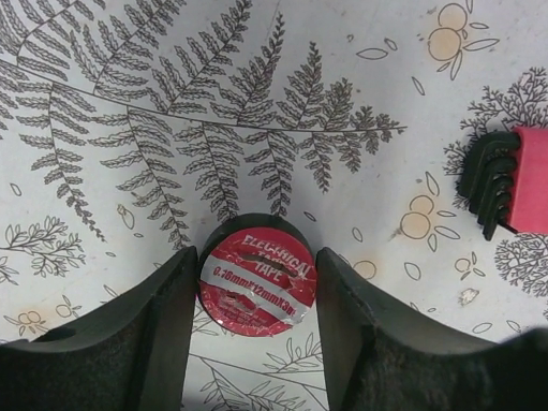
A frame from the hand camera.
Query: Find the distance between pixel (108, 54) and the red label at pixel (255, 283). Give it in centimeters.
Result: 8.7 cm
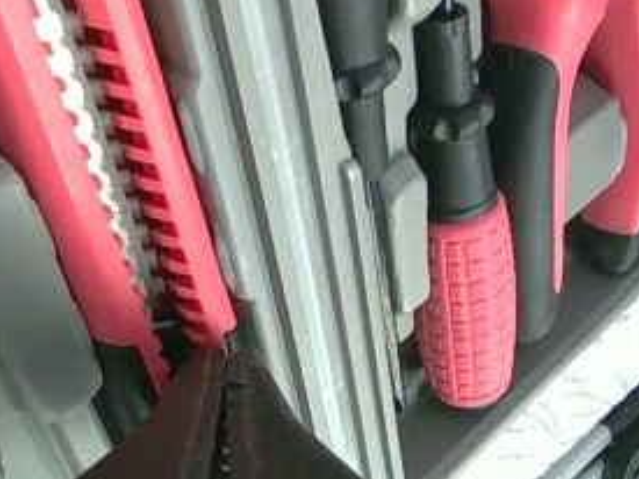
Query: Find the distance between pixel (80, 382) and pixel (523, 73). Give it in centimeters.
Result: 10.4 cm
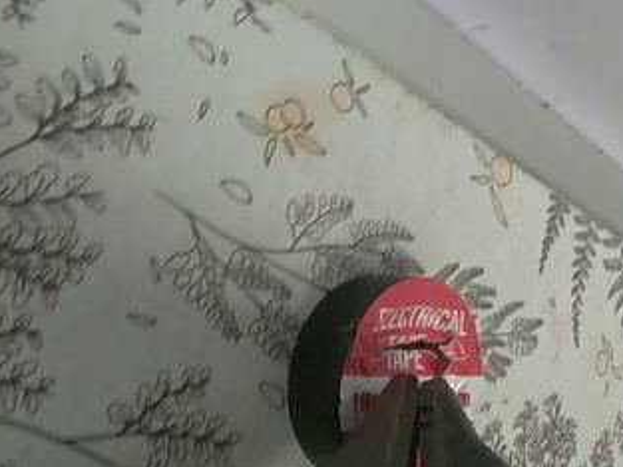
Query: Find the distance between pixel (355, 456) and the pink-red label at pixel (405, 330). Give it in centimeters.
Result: 4.3 cm
